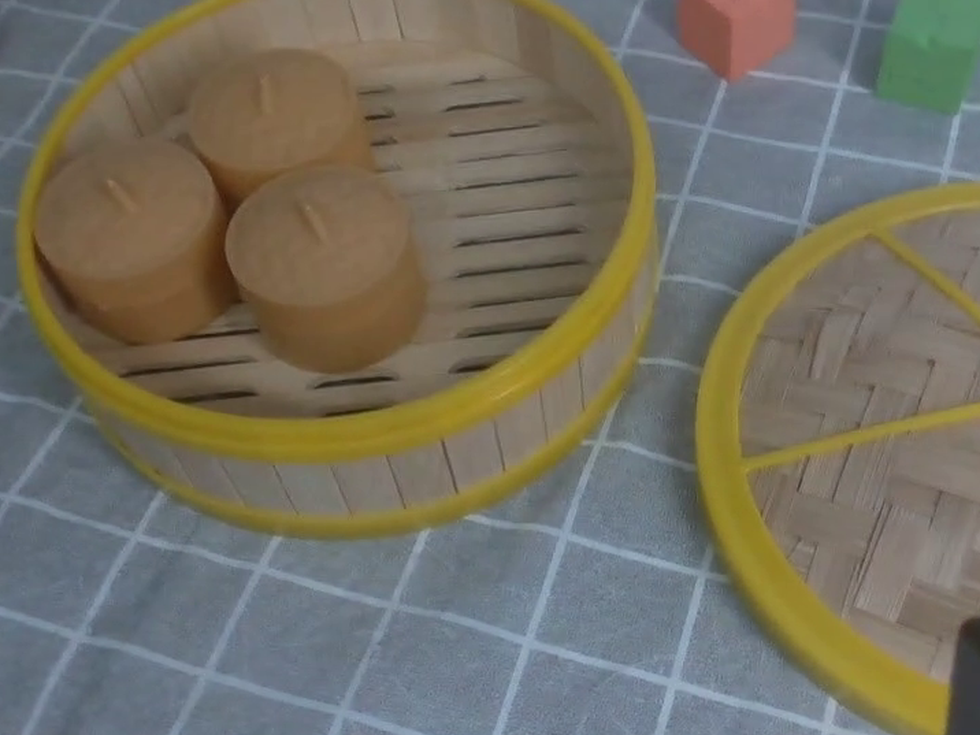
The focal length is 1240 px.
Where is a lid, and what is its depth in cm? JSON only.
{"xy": [319, 240], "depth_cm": 41.6}
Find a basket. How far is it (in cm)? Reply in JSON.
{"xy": [374, 452], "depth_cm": 39.1}
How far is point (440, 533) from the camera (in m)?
0.439
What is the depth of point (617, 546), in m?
0.427
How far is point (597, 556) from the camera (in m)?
0.426
